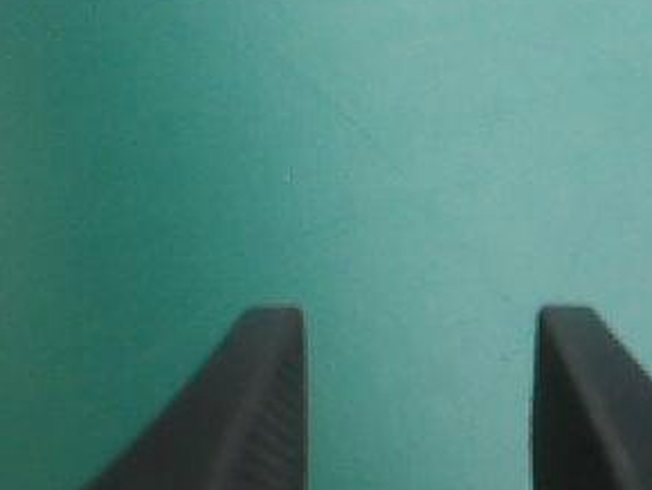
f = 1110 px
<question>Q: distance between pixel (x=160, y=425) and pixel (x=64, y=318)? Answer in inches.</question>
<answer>I get 13.8 inches.</answer>
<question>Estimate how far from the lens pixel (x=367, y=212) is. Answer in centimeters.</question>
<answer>Depth: 43.4 centimeters.</answer>
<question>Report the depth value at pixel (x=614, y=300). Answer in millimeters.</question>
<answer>Roughly 414 millimeters from the viewpoint.</answer>
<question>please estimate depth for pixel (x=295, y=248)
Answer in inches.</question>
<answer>17.1 inches from the camera.</answer>
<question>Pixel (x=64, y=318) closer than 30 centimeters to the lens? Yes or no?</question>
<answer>no</answer>
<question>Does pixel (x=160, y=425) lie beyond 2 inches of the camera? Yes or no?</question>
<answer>yes</answer>
